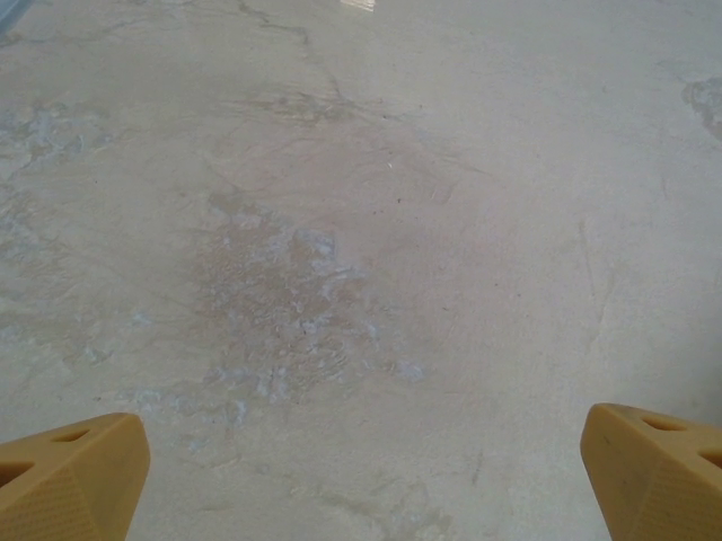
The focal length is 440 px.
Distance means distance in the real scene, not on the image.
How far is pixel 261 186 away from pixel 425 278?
0.104 meters

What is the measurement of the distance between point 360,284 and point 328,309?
2.1 cm

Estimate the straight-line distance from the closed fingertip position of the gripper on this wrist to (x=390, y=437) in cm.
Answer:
11.5

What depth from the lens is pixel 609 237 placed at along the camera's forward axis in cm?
26.4

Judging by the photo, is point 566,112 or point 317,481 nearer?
point 317,481

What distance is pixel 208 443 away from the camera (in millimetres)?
188

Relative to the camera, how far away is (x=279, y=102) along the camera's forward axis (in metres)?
0.271

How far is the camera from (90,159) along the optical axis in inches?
9.31

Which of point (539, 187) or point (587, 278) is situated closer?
point (587, 278)

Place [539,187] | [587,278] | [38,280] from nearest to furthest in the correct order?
[38,280], [587,278], [539,187]

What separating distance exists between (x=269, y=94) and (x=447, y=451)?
22.7 cm

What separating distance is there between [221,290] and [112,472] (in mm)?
138

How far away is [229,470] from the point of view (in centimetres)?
18.5

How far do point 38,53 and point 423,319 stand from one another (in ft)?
0.905

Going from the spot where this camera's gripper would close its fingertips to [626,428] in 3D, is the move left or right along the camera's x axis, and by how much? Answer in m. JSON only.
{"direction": "right", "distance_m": 0.048}

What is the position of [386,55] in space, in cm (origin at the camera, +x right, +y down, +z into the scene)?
(2.1, -14.6, 30.1)

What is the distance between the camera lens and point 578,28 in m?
0.345

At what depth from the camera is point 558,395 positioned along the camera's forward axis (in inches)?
8.60

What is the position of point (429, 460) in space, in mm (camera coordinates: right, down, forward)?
(33, 87, 198)

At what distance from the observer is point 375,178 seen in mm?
257

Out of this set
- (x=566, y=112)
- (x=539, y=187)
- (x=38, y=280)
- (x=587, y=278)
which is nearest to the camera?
(x=38, y=280)

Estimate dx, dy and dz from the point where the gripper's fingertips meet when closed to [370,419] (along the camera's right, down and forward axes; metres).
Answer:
(0.006, 0.036, 0.107)

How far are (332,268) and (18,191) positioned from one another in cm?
16.6

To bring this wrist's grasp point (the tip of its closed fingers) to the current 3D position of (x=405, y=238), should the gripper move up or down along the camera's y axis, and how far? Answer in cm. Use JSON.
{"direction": "up", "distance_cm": 5.0}

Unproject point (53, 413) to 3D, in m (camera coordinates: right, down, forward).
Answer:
(-0.128, 0.062, 0.184)

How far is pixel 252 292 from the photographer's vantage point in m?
0.218

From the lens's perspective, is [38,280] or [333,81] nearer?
[38,280]
